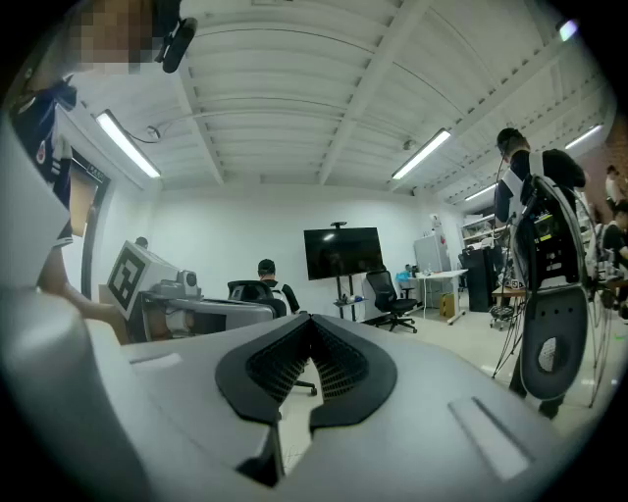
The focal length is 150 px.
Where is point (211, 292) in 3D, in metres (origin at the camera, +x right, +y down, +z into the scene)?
(-1.685, 0.770, 2.142)

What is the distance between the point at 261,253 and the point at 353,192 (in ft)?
7.301

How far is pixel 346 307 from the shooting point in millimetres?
2370

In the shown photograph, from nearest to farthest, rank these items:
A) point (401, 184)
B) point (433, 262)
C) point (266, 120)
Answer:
point (266, 120) → point (433, 262) → point (401, 184)

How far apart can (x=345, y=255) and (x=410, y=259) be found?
1.837 meters

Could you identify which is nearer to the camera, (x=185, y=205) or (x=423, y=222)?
(x=185, y=205)

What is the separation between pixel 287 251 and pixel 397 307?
1960 millimetres

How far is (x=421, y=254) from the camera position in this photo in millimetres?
2847

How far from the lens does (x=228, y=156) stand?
80.62 inches

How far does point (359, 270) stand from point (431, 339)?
1.419 m

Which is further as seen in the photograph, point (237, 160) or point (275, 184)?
point (275, 184)

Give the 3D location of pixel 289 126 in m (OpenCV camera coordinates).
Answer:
(-0.312, -1.633, 1.704)

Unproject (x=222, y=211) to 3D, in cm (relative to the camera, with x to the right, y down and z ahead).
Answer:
(-163.1, -63.4, 241.0)

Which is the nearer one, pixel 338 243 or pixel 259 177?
pixel 338 243

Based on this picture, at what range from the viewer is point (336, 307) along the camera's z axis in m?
2.460

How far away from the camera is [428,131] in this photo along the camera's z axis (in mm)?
1657

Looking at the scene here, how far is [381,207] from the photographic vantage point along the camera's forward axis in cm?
307.8

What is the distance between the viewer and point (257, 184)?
2637 millimetres

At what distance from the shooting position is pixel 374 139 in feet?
6.427

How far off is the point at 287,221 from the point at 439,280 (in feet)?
10.357

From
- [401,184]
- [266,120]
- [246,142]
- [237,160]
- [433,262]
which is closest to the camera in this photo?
[266,120]

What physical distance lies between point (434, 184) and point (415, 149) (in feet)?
5.850

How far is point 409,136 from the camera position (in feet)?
5.984
